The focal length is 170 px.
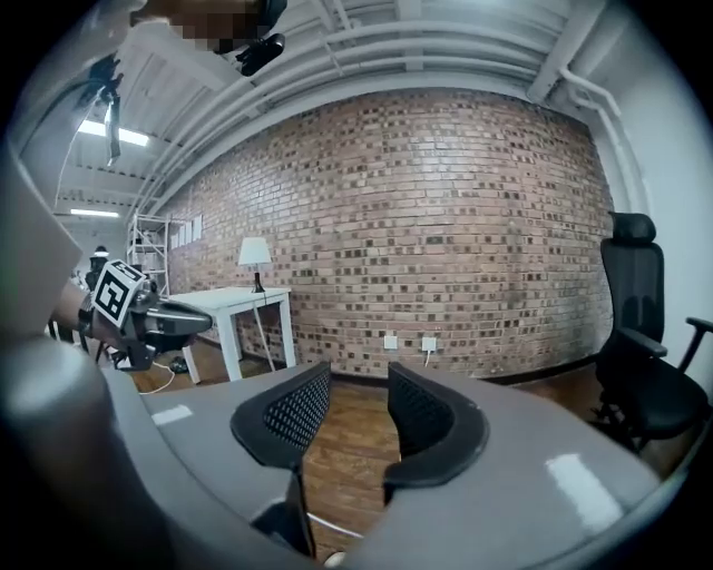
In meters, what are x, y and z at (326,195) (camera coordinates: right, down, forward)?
(-0.230, -0.618, 1.123)

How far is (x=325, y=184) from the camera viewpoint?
111.8 cm

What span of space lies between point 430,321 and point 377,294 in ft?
1.279

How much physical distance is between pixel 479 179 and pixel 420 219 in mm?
505

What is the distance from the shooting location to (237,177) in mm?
1342

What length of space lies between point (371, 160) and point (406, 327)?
1.170 meters

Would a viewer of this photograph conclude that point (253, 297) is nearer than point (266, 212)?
Yes

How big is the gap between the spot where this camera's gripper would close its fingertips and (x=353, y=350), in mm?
1150

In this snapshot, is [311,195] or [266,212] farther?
[266,212]

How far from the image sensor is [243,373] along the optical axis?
4.061 feet

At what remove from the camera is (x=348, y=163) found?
41.95 inches

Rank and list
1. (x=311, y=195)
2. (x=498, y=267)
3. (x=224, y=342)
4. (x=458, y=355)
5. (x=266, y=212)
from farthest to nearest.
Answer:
(x=266, y=212) → (x=311, y=195) → (x=458, y=355) → (x=498, y=267) → (x=224, y=342)

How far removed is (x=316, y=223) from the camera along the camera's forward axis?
3.799 ft

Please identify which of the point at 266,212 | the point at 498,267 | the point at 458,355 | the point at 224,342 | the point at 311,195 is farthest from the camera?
the point at 266,212

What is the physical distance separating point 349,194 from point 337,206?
0.394 ft

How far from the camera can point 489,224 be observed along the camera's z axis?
2.876ft

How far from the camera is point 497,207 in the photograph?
0.850 metres

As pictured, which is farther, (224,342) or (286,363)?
(286,363)

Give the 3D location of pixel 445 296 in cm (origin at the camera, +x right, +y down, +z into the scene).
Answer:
(54.2, 9.9, 98.6)

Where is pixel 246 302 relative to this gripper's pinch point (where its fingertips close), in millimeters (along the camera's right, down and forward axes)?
(-621, 67, 729)

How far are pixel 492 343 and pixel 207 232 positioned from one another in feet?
9.463

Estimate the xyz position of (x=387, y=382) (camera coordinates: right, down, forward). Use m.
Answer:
(0.207, 0.744, 1.111)

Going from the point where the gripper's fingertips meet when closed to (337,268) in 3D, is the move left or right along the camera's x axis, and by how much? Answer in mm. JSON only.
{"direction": "left", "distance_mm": 144}

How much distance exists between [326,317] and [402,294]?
56.3 cm

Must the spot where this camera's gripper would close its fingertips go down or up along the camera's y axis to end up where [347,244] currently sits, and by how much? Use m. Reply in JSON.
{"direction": "up", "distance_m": 0.300}

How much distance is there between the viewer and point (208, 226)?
1.499m

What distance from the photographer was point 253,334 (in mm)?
1408
